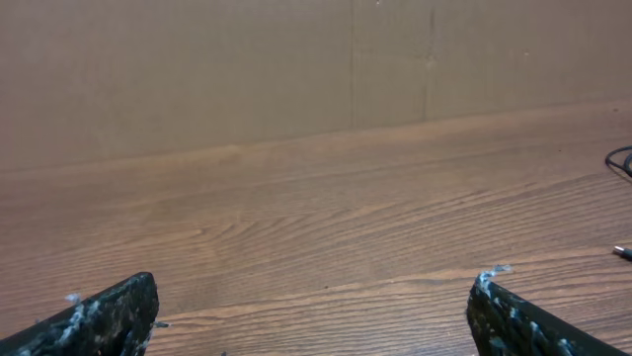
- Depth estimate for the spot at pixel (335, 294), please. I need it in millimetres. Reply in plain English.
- Seen from the camera, the spot at pixel (335, 294) lies at a depth of 296 millimetres.
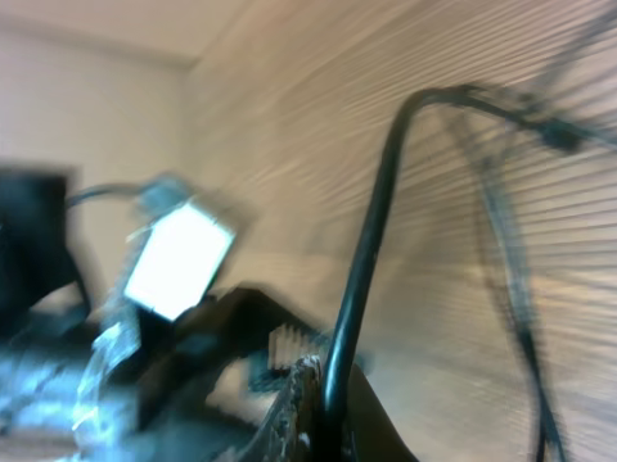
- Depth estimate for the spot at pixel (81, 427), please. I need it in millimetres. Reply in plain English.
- Seen from the camera, the spot at pixel (81, 427) lies at a depth of 183 millimetres.
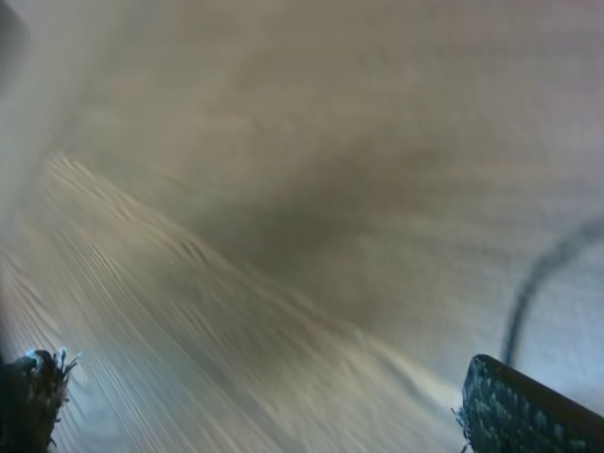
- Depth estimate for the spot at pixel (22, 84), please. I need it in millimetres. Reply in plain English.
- Seen from the camera, the spot at pixel (22, 84) lies at a depth of 639 millimetres.
